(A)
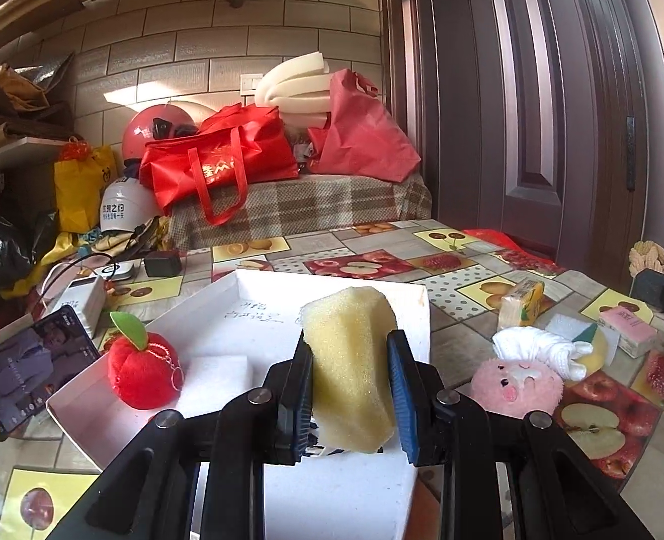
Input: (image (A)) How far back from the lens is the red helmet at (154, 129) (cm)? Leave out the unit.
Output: 70.0
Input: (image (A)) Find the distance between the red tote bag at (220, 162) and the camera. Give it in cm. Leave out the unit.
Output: 69.0
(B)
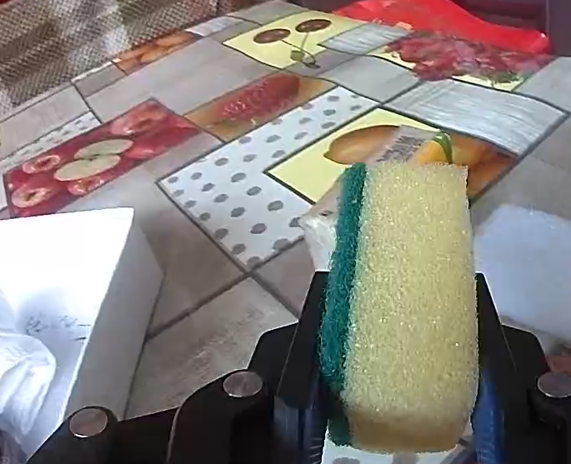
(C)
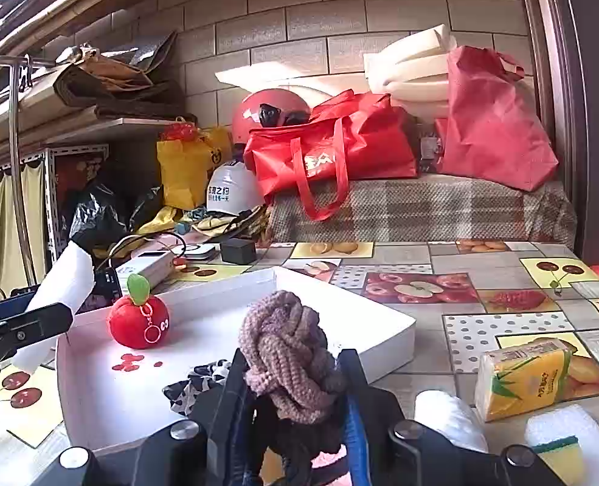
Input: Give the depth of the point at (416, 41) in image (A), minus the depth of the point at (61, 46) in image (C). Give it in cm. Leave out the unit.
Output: -64.0
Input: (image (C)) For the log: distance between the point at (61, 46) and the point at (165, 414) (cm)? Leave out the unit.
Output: 198.2
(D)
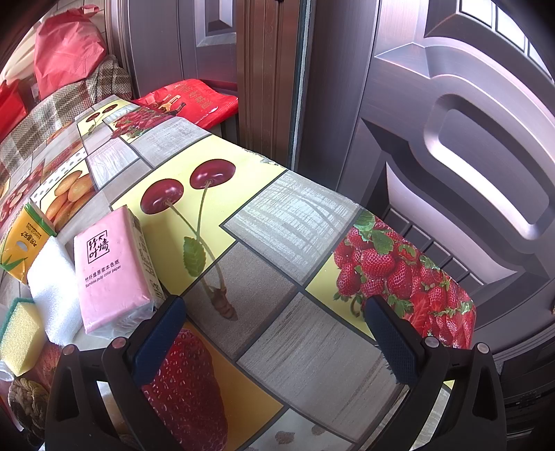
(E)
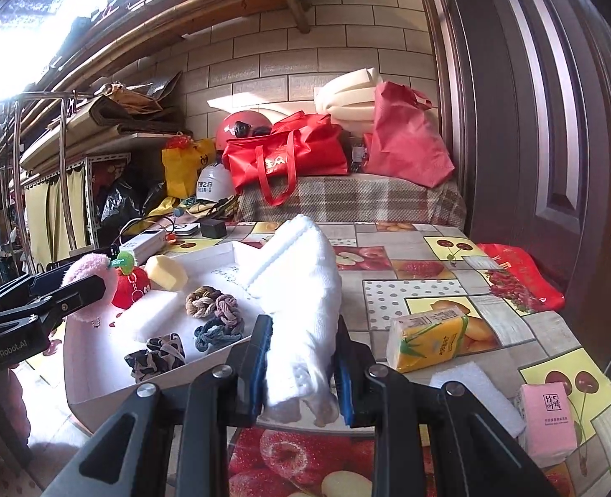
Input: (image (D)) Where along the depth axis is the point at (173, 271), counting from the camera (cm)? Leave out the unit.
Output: 12.0
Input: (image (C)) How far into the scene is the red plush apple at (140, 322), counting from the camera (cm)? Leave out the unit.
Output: 36.4
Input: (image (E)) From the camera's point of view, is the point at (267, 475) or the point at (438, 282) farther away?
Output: point at (438, 282)
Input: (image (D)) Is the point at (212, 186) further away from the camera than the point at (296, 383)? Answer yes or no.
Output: yes
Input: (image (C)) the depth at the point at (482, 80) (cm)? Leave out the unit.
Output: 71.5
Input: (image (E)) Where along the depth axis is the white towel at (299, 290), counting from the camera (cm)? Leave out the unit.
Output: 10.5
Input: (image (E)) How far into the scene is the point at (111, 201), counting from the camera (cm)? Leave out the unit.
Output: 90.9
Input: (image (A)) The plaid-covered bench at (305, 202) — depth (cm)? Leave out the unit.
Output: 80.4
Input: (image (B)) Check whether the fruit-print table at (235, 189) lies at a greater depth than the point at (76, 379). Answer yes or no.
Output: yes
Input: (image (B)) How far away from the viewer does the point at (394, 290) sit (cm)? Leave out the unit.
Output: 9.6
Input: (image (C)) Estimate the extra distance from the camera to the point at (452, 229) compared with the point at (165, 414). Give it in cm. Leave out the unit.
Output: 53.9
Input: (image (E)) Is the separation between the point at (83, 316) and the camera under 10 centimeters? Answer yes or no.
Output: no
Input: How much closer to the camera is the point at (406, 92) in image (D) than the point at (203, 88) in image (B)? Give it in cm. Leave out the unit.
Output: 23.2
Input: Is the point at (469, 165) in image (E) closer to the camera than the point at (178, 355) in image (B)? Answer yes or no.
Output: no
